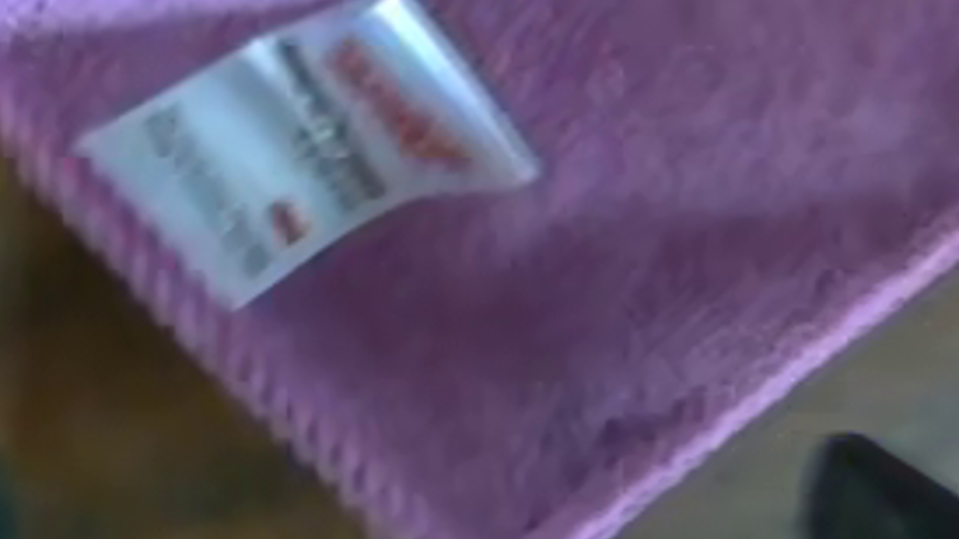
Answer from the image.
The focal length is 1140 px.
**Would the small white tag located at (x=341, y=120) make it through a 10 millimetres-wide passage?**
no

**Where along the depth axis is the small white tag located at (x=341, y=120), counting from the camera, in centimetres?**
10.8

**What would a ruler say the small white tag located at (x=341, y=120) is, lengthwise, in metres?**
0.033

